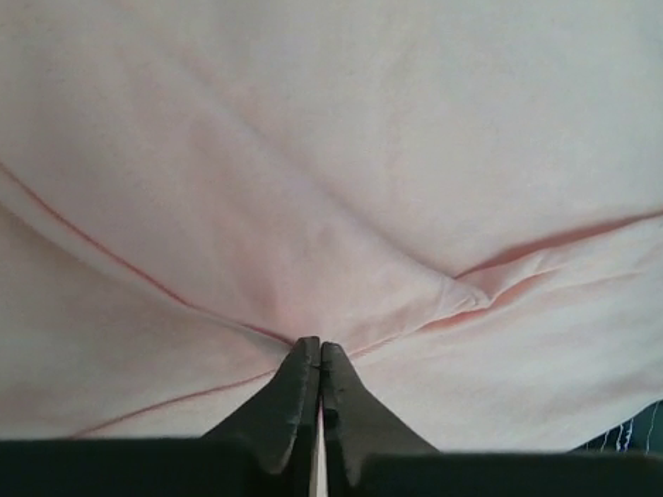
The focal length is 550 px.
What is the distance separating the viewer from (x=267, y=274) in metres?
0.166

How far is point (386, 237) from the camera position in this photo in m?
0.188

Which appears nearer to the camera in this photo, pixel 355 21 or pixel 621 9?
pixel 355 21

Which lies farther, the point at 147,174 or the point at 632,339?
the point at 632,339

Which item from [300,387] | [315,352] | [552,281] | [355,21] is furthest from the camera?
[552,281]

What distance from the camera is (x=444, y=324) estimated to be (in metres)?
0.208

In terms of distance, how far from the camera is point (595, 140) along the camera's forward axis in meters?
0.240

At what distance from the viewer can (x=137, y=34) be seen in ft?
0.445

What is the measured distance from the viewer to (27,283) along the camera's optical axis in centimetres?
13.2

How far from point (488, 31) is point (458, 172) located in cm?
4.8

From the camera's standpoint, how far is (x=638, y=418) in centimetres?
33.5

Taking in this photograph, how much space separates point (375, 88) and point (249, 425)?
0.120 metres

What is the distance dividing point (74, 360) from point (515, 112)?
0.172 metres

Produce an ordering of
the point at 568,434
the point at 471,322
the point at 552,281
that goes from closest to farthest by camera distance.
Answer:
the point at 471,322, the point at 552,281, the point at 568,434

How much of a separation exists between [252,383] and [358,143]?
0.271 ft

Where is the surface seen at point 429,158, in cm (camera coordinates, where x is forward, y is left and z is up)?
(19.2, -3.3, 3.1)

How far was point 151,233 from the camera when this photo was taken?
0.146 meters

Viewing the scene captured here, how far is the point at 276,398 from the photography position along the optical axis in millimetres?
99

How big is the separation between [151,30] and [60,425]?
0.344ft

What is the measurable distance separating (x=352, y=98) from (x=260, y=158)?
0.117 ft

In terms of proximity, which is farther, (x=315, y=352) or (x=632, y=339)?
(x=632, y=339)

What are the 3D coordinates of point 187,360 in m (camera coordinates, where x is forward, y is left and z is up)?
(0.159, 0.042, -0.033)

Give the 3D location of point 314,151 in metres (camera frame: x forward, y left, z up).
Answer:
(0.168, 0.005, 0.029)
